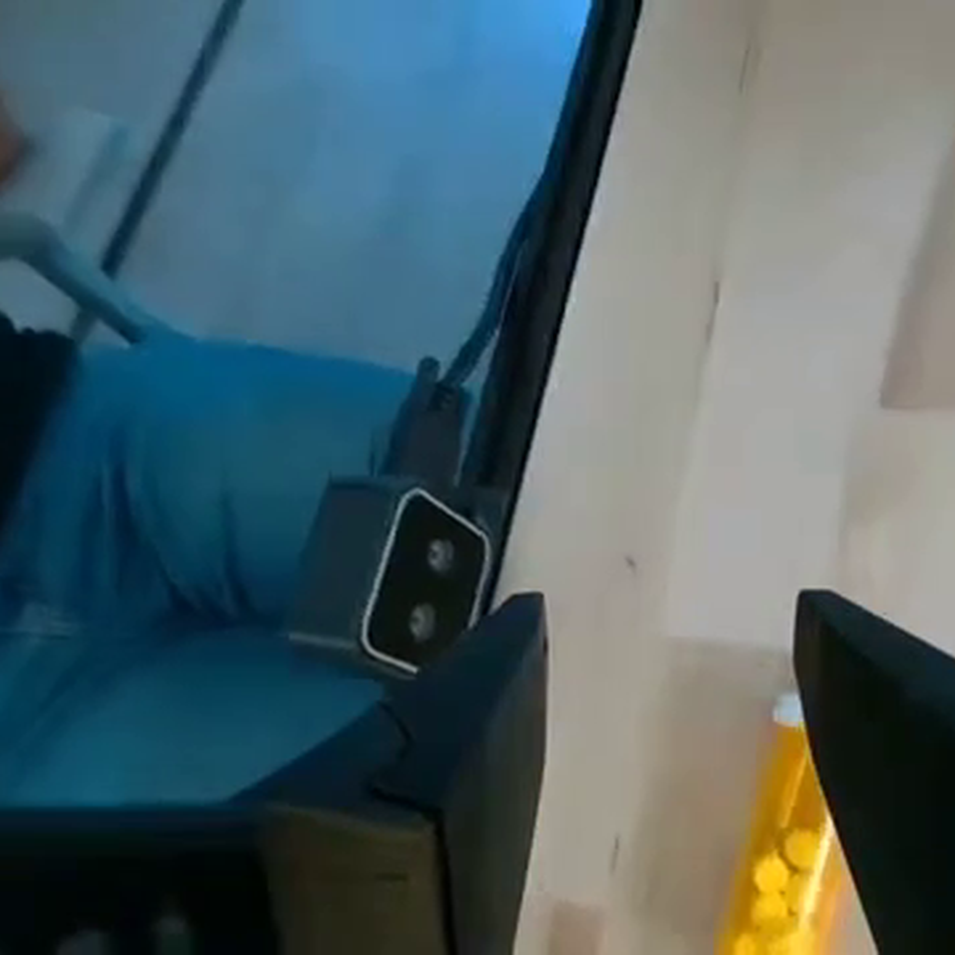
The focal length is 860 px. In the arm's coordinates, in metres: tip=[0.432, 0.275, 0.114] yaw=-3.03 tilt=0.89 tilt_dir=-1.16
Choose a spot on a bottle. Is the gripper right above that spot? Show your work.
Bottle: at (778, 823)
Where the gripper would land: (817, 766)
Gap right in the image ≈ -0.010 m
Gap up in the image ≈ -0.013 m
Image right, in the arm's axes = (cos(yaw), sin(yaw)) = (cos(-3.03), sin(-3.03)) = (-0.994, -0.111)
Image up, in the arm's axes = (-sin(yaw), cos(yaw)) = (0.111, -0.994)
Move = gap right × image right + gap up × image up = -0.010 × (-0.994, -0.111) + (-0.013) × (0.111, -0.994) = (0.008, 0.014) m
New position = tip + move = (0.432, 0.275) + (0.008, 0.014) = (0.440, 0.289) m
Distance to move = √(0.008² + 0.014²) = 0.016 m
Lined up (within 0.02 m)? 0.016 < 0.02, so yes
